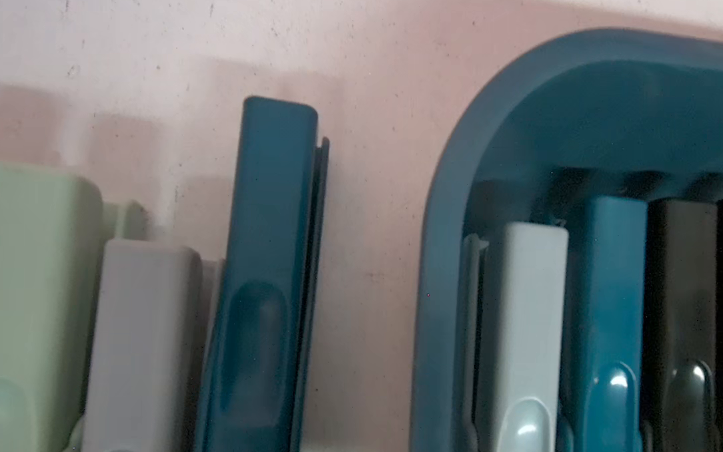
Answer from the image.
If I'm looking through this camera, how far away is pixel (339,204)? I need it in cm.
15.9
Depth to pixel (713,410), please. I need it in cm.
12.9
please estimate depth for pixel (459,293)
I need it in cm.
9.1
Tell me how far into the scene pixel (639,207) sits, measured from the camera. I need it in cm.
13.8
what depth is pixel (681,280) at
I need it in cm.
13.5
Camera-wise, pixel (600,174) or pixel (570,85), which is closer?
pixel (570,85)
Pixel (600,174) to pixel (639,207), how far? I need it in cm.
1.7
